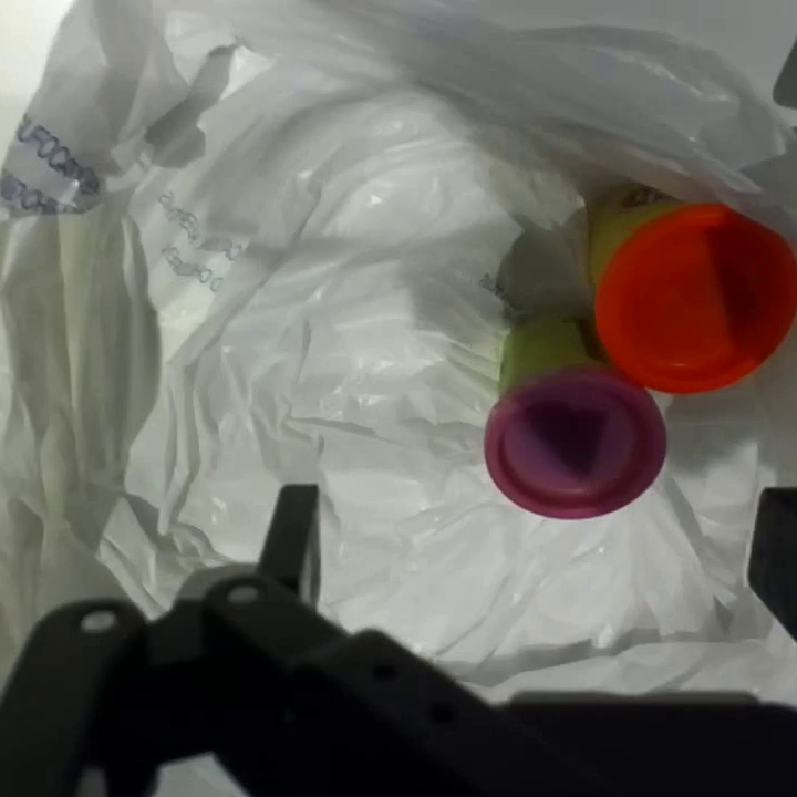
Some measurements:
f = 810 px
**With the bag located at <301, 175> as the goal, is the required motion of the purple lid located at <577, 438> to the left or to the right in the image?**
left

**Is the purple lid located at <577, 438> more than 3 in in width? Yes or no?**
no

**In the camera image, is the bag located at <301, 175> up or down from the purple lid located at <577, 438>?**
up

